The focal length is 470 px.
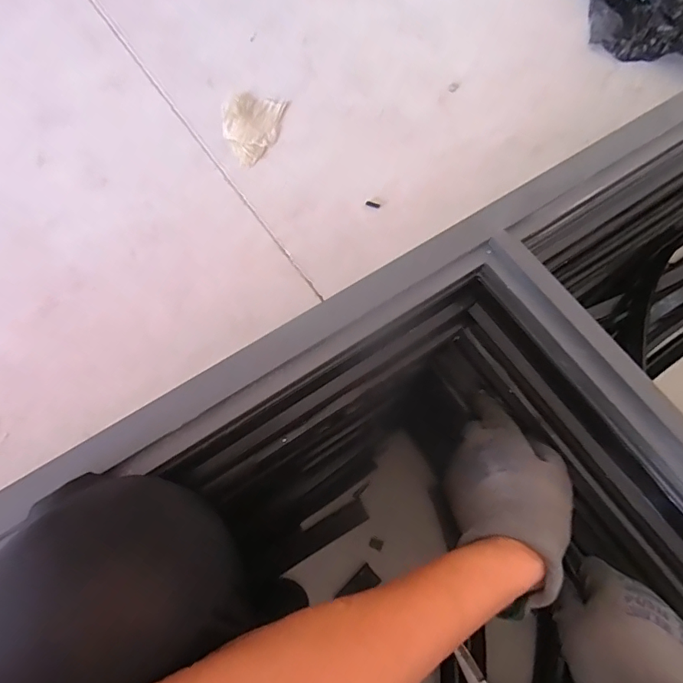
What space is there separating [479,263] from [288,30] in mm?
935

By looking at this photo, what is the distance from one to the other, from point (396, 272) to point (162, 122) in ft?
2.389

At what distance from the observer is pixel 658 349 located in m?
0.778

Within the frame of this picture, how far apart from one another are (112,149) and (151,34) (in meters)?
0.359

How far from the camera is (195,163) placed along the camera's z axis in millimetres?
839

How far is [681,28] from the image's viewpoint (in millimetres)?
971

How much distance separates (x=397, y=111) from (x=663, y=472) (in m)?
0.828

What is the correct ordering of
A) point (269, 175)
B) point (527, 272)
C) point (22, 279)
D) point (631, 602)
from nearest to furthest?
1. point (631, 602)
2. point (527, 272)
3. point (22, 279)
4. point (269, 175)

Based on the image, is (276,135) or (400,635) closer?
(400,635)

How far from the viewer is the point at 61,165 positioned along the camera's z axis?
833mm

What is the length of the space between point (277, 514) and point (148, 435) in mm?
370

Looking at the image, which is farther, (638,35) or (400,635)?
(638,35)

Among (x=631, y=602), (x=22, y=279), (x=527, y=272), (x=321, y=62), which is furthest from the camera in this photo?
(x=321, y=62)

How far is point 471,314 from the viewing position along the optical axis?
1.340ft

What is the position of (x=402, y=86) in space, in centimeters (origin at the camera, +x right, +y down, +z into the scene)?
(12.5, -52.3, 96.3)

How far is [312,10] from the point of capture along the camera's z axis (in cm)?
105.1

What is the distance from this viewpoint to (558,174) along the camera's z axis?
1.233ft

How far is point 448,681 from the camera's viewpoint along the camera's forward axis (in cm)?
57.5

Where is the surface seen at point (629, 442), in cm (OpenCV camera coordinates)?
(21.1, 7.4, 34.4)

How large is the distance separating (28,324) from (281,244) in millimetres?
411

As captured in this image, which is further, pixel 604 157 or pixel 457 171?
pixel 457 171

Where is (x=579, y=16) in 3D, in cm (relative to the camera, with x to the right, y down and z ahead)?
(54.3, -74.2, 107.3)

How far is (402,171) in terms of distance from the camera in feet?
2.907
